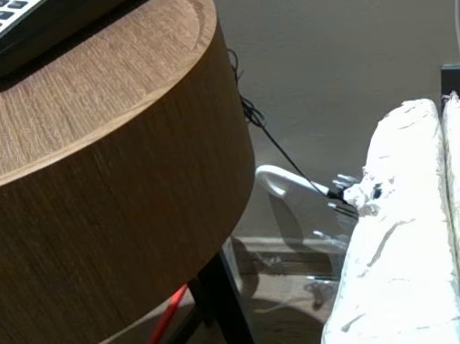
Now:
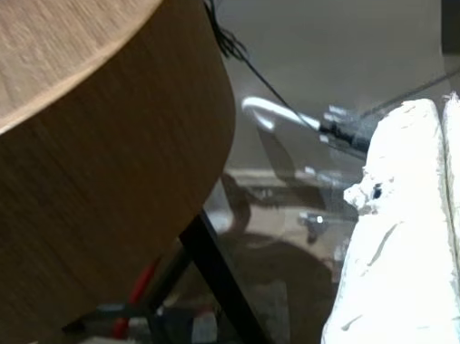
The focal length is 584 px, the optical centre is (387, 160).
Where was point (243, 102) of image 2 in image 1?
[258, 168]
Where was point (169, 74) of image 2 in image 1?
[203, 121]
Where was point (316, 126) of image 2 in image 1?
[325, 191]
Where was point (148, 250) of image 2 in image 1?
[174, 279]
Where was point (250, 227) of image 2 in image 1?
[258, 293]
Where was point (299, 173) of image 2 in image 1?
[307, 239]
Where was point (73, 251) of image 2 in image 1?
[110, 272]
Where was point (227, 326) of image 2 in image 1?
out of view
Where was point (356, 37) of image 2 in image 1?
[363, 108]
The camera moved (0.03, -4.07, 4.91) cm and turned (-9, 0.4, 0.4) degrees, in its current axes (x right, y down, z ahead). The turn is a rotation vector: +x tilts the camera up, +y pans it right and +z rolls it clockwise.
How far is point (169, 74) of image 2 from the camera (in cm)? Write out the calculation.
In image 1: (203, 121)
Lens distortion: small
With the camera's turn undone = (203, 121) rotated by (9, -0.4, -0.4) degrees = (194, 28)
Shift in y = 28 − 74 = -46 px
Pixels from centre = 28 − 160 = -132 px
Depth = (focal length × move down − pixels from centre × move ahead) ÷ shift = (584 × (-4.07) − (-132) × 4.91) ÷ (-46) = (-2376.88 − (-648.12)) ÷ (-46) = -1728.76 ÷ (-46) = 37.6 cm
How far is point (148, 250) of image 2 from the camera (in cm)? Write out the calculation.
In image 1: (174, 279)
Lens distortion: small
With the camera's turn undone = (174, 279) rotated by (9, -0.4, -0.4) degrees = (174, 187)
Shift in y = 187 − 250 = -63 px
Pixels from centre = 187 − 160 = 27 px
Depth = (focal length × move down − pixels from centre × move ahead) ÷ shift = (584 × (-4.07) − 27 × 4.91) ÷ (-63) = (-2376.88 − 132.57) ÷ (-63) = -2509.45 ÷ (-63) = 39.8 cm
